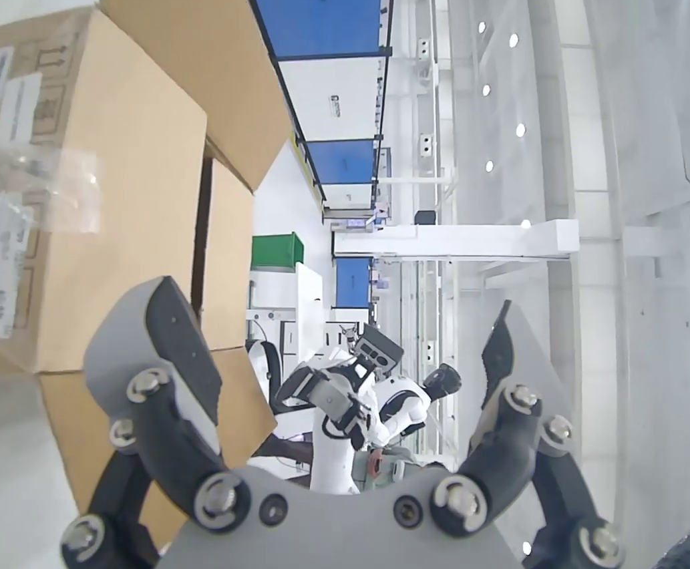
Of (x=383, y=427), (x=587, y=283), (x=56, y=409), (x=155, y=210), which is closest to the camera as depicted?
(x=56, y=409)

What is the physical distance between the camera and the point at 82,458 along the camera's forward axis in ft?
0.529

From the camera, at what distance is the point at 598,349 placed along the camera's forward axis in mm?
4343

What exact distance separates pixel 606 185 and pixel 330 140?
3.701 metres

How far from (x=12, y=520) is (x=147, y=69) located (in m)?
0.427

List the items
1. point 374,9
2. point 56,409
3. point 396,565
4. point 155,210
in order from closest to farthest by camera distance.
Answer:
point 396,565, point 56,409, point 155,210, point 374,9

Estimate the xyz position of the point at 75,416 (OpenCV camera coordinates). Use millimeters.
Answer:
(-149, 73, 166)

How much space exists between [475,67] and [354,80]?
4359 millimetres

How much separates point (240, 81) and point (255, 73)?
0.086ft

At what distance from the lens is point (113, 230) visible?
20.8 centimetres

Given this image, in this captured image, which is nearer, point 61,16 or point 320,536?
point 320,536

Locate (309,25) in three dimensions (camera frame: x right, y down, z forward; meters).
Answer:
(-0.282, -2.040, 2.439)

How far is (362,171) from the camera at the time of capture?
480.0 cm

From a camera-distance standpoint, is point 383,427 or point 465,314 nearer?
point 383,427

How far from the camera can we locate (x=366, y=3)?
7.357ft

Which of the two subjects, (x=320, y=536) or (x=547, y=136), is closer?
(x=320, y=536)

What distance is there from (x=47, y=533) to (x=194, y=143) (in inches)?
17.21

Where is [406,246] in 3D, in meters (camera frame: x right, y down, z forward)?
(1.161, -0.723, 6.041)

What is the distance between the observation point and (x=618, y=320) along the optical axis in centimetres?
432.4

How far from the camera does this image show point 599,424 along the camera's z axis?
4.325 metres

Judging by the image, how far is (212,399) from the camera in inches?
3.76

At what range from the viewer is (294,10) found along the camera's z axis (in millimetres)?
2310

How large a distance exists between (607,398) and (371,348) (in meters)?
5.508
